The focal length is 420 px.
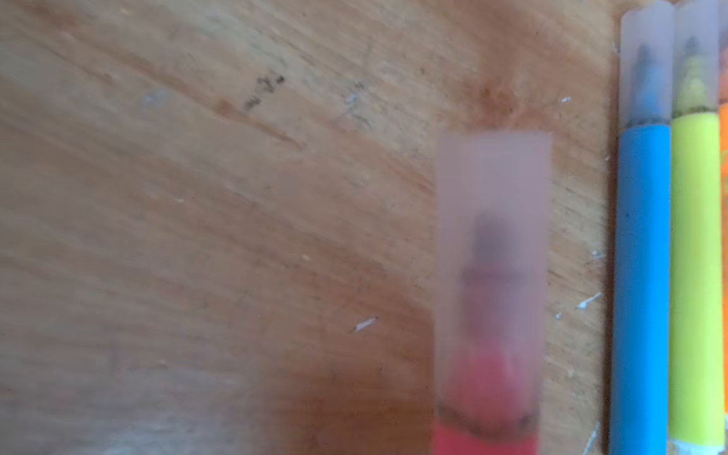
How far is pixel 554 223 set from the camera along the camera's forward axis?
117mm

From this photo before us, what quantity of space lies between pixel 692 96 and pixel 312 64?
0.367ft

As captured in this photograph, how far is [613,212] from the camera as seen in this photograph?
0.119 metres

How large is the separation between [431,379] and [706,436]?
8.2cm

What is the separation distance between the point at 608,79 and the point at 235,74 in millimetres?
107

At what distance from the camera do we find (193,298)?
0.109m

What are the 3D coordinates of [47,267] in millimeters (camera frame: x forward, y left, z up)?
(109, 64, -9)

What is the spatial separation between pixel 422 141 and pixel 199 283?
6.3cm

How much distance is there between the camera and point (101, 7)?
0.379ft

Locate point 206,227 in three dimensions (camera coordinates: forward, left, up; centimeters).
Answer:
(11.2, 3.5, 0.0)

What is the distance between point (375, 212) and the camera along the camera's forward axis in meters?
0.114

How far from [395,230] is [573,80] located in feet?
0.233

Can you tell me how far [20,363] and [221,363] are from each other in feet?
0.120

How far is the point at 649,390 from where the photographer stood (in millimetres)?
102

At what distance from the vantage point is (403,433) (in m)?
0.108

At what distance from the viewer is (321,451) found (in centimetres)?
10.7

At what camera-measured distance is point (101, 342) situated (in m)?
0.107

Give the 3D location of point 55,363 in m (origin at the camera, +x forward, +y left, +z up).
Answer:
(0.107, 0.062, -0.027)
